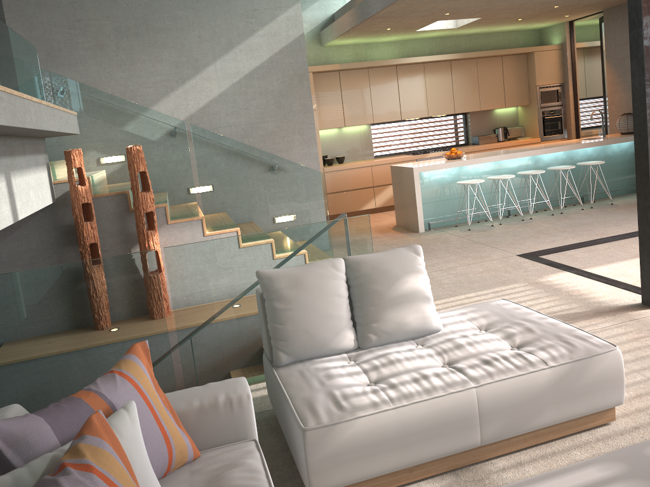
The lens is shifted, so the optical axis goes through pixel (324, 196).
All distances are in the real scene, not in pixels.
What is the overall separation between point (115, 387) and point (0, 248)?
374 cm

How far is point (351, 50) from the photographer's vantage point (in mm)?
9901

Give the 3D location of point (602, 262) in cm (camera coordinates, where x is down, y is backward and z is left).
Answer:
(64, -540, -267)

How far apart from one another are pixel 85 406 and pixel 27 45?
3.62 metres

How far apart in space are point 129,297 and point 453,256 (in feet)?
12.6

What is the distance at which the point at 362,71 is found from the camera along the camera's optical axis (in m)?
9.58

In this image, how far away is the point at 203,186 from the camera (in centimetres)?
550

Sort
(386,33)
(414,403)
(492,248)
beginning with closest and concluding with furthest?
(414,403), (492,248), (386,33)

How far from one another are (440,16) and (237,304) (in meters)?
5.99

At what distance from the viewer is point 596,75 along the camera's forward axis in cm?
1088

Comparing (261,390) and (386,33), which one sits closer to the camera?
(261,390)

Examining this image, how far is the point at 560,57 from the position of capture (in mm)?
10359

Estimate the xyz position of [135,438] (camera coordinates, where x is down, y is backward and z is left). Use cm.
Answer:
(76, -177, 60)

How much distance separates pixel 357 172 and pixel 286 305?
6710 mm

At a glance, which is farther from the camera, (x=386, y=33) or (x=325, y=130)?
(x=325, y=130)

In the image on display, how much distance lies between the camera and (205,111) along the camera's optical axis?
22.1 feet

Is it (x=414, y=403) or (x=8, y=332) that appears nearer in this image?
(x=414, y=403)

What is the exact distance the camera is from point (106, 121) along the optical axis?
521 cm

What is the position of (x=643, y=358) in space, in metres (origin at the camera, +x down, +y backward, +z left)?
(0.97, -3.35, -1.91)

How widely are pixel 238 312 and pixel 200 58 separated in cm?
402

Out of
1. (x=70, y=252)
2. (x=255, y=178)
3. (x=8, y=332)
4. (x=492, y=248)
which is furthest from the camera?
(x=492, y=248)

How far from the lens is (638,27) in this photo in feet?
12.7

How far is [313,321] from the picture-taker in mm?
2897
